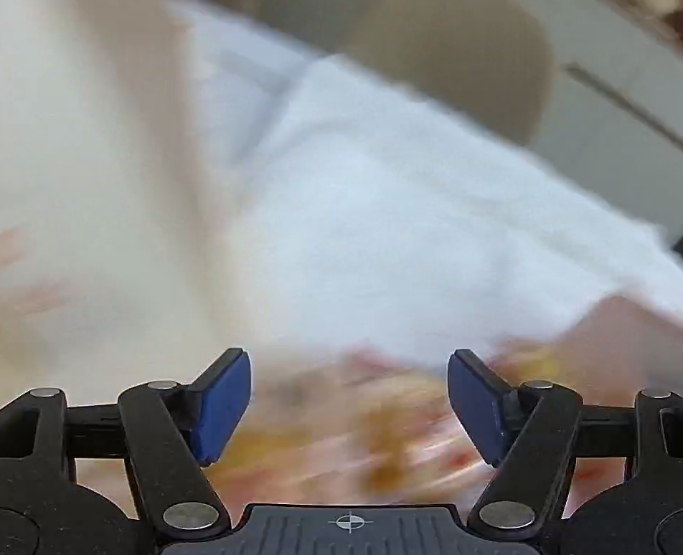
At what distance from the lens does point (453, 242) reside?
16.18 inches

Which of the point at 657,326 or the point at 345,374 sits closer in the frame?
the point at 345,374

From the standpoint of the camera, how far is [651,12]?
40.33 inches

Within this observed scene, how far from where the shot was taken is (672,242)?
128.4cm

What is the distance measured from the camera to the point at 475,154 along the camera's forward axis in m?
0.52

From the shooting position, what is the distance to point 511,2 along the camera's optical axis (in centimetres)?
81.1

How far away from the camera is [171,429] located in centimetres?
8.4

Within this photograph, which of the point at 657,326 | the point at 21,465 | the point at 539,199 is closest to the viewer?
the point at 21,465

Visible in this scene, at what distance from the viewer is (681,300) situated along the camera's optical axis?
0.52 meters

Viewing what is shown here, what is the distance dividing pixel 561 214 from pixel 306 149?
278 mm

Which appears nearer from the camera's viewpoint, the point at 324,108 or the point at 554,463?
the point at 554,463

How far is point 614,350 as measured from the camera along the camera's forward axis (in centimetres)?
31.5

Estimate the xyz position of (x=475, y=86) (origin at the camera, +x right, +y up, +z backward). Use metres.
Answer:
(0.236, 0.334, -0.882)

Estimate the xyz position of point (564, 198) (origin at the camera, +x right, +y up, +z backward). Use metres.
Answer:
(0.242, 0.083, -0.544)

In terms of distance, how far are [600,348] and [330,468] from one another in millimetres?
214

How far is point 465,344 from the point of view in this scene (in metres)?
0.34

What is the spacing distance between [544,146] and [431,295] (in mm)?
1005

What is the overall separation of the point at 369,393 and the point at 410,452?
0.116 ft

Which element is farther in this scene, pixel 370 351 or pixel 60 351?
pixel 370 351

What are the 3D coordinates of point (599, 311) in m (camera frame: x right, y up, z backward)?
(0.181, -0.027, -0.347)

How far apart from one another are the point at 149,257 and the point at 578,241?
0.43 meters

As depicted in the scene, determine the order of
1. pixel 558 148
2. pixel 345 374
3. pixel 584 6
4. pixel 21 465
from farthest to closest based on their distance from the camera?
pixel 558 148, pixel 584 6, pixel 345 374, pixel 21 465

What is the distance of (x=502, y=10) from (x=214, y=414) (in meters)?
0.92
